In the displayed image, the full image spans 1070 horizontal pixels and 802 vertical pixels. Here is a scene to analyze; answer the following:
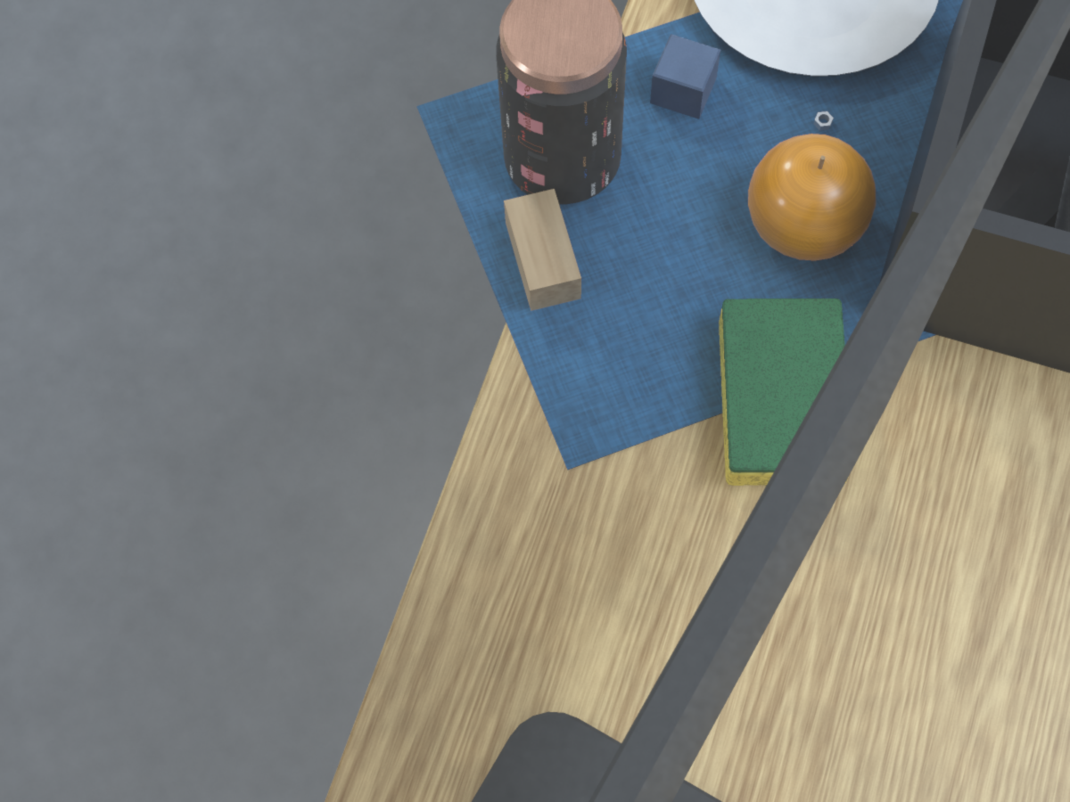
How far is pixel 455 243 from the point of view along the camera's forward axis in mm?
1867

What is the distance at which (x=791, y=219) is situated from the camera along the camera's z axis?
2.819 feet

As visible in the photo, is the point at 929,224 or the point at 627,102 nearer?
the point at 929,224

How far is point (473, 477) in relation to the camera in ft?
2.83

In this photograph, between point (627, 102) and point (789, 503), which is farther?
point (627, 102)

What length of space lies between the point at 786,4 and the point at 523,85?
231mm

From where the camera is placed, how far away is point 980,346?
2.898 ft

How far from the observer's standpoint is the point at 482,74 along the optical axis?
1.96 meters

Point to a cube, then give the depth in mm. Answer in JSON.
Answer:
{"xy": [685, 76], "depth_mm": 921}

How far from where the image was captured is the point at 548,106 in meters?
0.82

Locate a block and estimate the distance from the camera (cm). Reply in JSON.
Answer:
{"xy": [542, 249], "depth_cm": 88.5}

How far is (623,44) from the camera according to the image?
836 millimetres

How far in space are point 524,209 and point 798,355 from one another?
175 mm

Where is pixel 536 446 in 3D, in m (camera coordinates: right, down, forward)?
(0.001, 0.025, 0.869)

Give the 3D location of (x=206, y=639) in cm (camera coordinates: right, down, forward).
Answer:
(-35.2, 25.5, 169.0)

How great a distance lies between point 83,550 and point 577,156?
3.438 ft

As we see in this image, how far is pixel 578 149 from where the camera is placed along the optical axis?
2.838 ft

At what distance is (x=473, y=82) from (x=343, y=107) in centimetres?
16.4

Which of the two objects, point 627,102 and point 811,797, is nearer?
point 811,797
